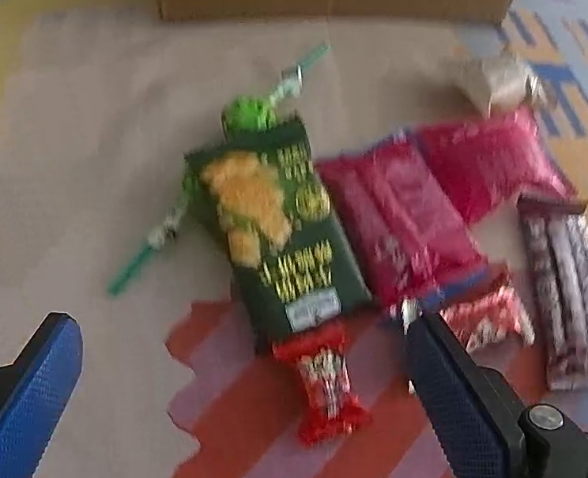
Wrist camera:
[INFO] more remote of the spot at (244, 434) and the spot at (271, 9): the spot at (271, 9)
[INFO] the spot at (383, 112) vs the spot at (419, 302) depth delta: 5.3 centimetres
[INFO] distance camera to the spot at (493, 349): 19.6 centimetres
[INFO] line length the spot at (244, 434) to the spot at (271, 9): 22.5 centimetres
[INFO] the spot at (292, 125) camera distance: 20.4 centimetres
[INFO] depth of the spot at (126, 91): 23.6 centimetres
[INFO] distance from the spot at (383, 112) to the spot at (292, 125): 6.6 centimetres
